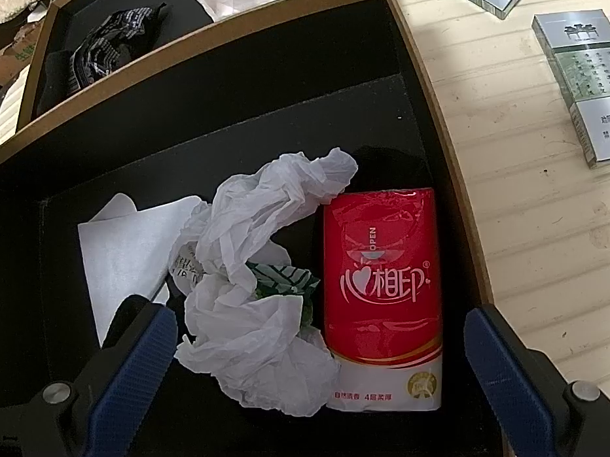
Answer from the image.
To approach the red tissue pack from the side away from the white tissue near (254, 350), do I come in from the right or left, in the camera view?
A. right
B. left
A.
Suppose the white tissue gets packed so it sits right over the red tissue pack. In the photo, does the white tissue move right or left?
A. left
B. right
B.
